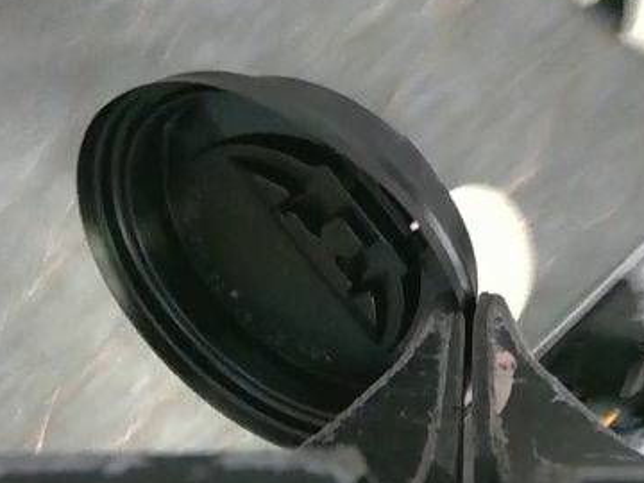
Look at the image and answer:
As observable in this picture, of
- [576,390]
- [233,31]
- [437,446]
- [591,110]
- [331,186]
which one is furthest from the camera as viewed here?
[591,110]

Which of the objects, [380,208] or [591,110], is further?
[591,110]

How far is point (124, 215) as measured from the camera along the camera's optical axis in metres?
0.18

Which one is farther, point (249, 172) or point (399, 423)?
point (249, 172)

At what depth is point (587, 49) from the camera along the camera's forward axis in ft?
2.05

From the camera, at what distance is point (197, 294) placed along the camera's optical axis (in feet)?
0.62

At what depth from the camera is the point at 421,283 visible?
15.4 cm

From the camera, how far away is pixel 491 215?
41.4cm

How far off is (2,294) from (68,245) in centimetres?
3.6

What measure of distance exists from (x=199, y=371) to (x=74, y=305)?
0.24 metres

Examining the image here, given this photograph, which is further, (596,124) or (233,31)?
(596,124)

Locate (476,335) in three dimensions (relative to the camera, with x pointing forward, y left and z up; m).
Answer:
(0.115, -0.023, -0.014)

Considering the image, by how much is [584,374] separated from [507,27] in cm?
27.7

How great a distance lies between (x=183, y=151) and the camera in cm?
16.8

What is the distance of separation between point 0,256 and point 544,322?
385mm

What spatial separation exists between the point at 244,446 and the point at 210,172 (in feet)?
1.05

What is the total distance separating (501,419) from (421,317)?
2.86 inches

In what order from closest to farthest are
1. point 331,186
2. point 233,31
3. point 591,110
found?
point 331,186 < point 233,31 < point 591,110

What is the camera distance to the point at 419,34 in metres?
0.53

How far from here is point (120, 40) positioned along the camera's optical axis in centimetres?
42.2

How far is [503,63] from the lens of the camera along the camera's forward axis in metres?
0.57

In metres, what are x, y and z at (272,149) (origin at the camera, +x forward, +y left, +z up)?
(0.157, 0.009, 0.018)

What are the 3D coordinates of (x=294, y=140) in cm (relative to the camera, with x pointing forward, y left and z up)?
(15.2, 0.5, 2.0)
